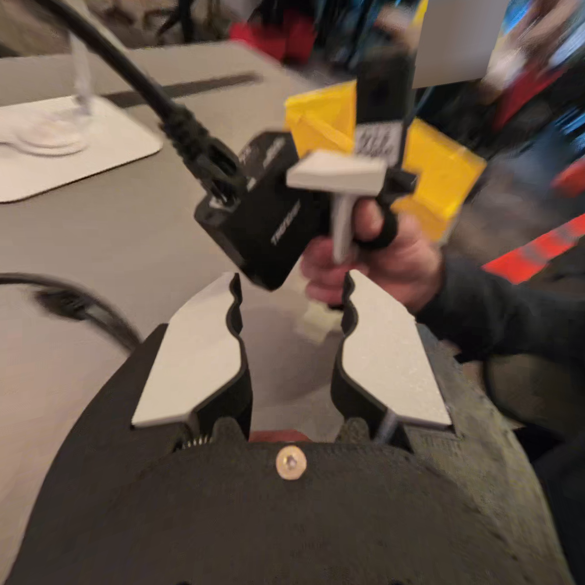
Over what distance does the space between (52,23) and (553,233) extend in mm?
3503

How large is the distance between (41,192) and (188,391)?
368 millimetres

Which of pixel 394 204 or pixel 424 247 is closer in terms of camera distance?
pixel 424 247

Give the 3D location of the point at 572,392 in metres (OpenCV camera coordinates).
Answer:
(0.291, 0.104, 0.255)

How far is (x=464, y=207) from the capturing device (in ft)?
7.059

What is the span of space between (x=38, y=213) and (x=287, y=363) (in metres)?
0.318

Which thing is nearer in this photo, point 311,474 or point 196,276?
point 311,474

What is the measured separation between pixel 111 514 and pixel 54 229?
33.3 centimetres

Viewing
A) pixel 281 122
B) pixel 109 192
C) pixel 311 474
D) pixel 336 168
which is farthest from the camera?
pixel 281 122

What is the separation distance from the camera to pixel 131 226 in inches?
11.56

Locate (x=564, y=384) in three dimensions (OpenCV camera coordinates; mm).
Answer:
(287, 97, 259)

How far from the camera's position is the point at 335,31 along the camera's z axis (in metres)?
3.391

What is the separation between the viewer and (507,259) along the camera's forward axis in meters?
1.167

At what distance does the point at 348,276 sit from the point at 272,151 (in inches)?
2.47

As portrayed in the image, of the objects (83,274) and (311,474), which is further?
(83,274)

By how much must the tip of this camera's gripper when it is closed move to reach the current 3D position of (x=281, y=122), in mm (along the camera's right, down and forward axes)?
(-24, -359, 389)

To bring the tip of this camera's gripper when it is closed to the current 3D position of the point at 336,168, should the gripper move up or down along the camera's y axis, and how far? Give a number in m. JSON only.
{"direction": "up", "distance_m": 0.046}

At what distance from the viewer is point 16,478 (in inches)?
6.43

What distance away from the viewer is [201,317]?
92 mm

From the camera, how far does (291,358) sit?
26.3 cm

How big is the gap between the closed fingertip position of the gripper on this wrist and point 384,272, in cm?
9.5

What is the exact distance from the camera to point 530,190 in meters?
2.824

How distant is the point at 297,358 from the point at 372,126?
22.6 centimetres

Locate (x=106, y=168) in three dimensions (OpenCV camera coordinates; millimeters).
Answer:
(-247, -164, 325)

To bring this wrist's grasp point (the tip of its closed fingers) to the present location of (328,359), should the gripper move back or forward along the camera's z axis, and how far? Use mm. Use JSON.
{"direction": "forward", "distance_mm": 130}

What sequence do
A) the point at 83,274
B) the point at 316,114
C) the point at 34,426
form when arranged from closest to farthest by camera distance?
the point at 34,426
the point at 83,274
the point at 316,114

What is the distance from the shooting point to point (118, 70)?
62 millimetres
